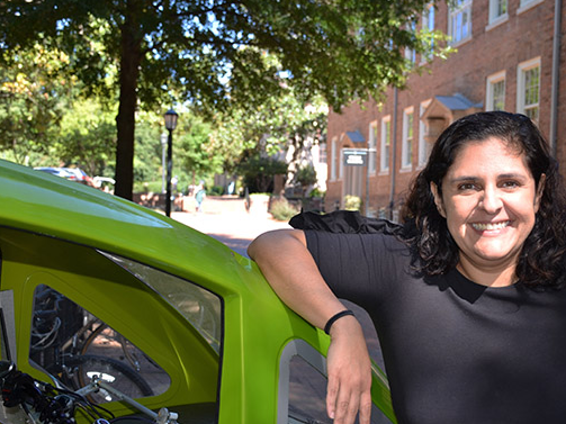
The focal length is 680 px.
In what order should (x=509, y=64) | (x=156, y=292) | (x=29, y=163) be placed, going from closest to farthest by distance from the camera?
(x=156, y=292)
(x=509, y=64)
(x=29, y=163)

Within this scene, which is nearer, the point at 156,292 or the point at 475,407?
the point at 475,407

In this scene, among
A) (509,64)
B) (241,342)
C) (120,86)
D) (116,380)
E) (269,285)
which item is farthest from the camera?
(509,64)

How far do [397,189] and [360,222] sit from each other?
23.6 meters

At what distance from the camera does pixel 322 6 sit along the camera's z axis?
11750 mm

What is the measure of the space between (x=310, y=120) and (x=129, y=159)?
28.3m

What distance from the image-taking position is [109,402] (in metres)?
2.34

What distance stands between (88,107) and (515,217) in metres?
33.1

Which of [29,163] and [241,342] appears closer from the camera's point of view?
[241,342]

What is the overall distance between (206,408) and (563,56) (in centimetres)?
1549

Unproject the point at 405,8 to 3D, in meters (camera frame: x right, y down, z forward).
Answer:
(2.22, -3.68, 12.14)

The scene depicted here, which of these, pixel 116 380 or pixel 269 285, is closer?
pixel 269 285

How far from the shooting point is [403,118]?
25.2 metres

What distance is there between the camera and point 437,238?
6.56ft

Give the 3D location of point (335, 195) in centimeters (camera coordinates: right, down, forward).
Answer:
(262, -83, 3333)

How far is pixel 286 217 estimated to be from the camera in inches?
1108

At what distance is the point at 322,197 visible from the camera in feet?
122

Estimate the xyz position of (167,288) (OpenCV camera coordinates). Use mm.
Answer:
(-352, 233, 2076)

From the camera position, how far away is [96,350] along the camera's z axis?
284 centimetres

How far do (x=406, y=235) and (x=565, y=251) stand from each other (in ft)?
1.51

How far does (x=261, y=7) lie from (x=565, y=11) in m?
8.49

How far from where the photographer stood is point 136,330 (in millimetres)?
2255

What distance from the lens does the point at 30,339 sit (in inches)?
87.7
